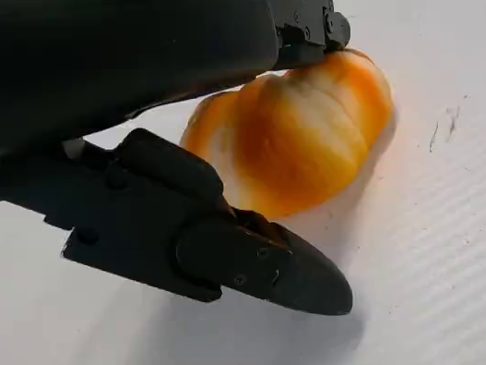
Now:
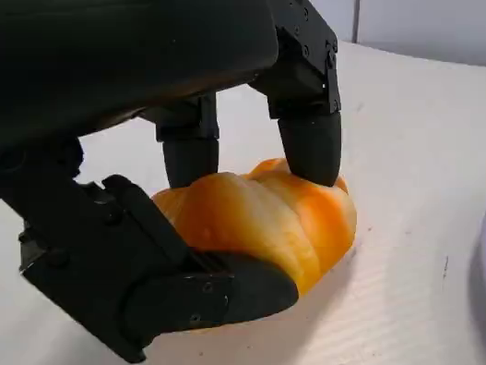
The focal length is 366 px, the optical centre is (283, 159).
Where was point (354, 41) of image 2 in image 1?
out of view
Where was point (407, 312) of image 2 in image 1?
out of view
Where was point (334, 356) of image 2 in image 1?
[454, 241]
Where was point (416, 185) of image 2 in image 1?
out of view
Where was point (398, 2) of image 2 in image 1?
out of view
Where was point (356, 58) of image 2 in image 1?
out of view
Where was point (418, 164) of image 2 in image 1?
out of view
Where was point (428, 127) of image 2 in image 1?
out of view
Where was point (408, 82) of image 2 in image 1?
out of view
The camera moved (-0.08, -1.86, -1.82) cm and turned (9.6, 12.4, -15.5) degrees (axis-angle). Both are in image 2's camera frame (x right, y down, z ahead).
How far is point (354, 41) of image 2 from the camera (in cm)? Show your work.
Same point in image 1: out of view, so can't triangulate
Estimated depth ≈ 44.7 cm
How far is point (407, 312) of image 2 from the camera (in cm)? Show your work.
Same point in image 1: out of view, so can't triangulate
Estimated depth ≈ 16.4 cm
